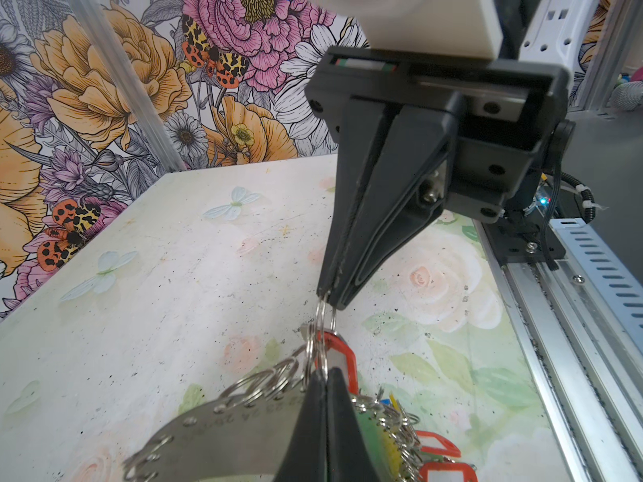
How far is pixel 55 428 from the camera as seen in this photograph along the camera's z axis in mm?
292

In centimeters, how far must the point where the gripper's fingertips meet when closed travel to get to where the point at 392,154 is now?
8.3

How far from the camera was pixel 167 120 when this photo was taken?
2.400 ft

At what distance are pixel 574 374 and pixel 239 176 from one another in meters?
0.623

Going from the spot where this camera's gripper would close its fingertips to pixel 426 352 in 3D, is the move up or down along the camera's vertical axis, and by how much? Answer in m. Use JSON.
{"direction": "down", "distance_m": 0.054}

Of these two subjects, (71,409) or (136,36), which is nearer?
(71,409)

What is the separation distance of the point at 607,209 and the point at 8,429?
74.7cm

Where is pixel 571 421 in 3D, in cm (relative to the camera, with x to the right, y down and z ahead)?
(19.8, 13.3, 21.5)

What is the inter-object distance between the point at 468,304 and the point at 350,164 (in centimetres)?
25.6

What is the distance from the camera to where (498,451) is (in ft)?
0.674

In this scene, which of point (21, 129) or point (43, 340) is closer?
point (43, 340)

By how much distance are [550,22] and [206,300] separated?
1.648 feet

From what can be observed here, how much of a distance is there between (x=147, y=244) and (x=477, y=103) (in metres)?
0.558

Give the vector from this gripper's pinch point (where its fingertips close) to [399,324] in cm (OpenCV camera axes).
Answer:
(8.3, 3.6, 19.7)

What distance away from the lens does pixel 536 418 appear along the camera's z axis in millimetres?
215

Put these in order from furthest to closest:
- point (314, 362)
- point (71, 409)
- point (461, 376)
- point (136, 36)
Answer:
point (136, 36) > point (71, 409) > point (461, 376) > point (314, 362)

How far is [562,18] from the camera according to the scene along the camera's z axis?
0.265 meters

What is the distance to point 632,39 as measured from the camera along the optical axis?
1.500 feet

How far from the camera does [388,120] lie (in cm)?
10.8

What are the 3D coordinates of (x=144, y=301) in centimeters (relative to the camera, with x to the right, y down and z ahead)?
(-25.6, 8.1, 40.1)

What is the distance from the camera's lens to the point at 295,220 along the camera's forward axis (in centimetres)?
46.8

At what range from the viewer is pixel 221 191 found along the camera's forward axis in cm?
59.8

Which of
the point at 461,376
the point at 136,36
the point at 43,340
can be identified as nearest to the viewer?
the point at 461,376

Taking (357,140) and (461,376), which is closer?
(357,140)

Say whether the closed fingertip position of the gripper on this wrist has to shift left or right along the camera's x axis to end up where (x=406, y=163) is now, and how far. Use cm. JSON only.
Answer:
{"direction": "right", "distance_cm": 3.0}

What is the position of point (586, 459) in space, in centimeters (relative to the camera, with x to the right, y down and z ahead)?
(19.4, 14.9, 19.9)

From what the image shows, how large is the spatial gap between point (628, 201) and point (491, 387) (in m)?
0.328
